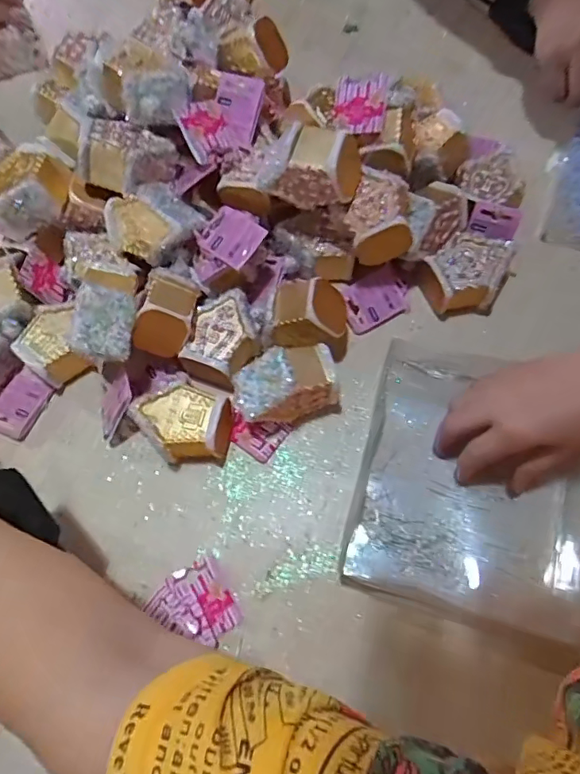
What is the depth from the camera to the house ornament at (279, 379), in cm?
44.5
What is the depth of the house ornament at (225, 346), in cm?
47.7
